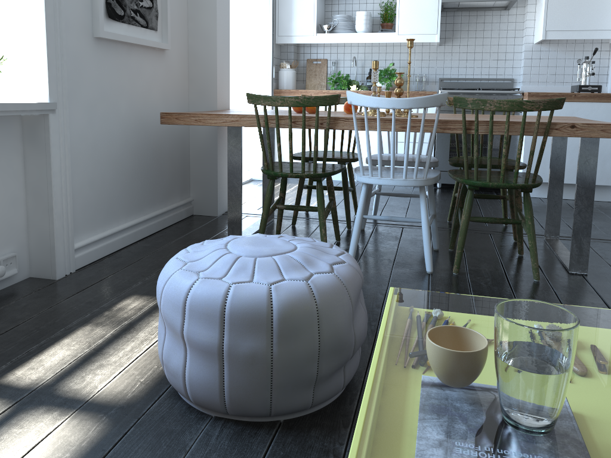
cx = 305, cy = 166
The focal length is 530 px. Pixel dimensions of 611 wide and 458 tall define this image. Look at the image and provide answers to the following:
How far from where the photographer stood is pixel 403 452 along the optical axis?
945 cm

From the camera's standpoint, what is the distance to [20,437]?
1240 millimetres

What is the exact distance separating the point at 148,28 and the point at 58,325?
68.6 inches

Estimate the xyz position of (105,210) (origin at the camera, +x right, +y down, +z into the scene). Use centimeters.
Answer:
(-101, 22, 265)

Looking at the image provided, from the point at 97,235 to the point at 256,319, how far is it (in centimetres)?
161

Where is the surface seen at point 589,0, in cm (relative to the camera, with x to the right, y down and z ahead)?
(237, -138, 437)

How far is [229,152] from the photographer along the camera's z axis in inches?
112

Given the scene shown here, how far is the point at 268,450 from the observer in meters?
1.23

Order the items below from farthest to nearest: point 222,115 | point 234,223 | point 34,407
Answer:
point 234,223, point 222,115, point 34,407

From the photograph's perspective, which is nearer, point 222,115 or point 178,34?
point 222,115

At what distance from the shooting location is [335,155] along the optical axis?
3.33m

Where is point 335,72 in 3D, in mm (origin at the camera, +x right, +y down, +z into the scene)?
(310, -968, 5409)

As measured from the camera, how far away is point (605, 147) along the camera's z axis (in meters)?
4.20

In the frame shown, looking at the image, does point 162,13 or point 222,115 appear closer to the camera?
point 222,115

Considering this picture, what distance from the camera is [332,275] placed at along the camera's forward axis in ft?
4.49

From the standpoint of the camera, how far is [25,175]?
2.26 metres

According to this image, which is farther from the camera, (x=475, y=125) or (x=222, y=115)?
(x=222, y=115)

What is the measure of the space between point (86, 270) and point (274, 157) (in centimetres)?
138

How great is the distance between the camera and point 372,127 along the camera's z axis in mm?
2485

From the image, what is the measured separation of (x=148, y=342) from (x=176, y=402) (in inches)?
14.8

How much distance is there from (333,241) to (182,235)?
88 cm

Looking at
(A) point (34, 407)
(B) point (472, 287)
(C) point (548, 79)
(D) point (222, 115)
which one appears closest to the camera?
(A) point (34, 407)

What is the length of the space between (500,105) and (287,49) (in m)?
3.47
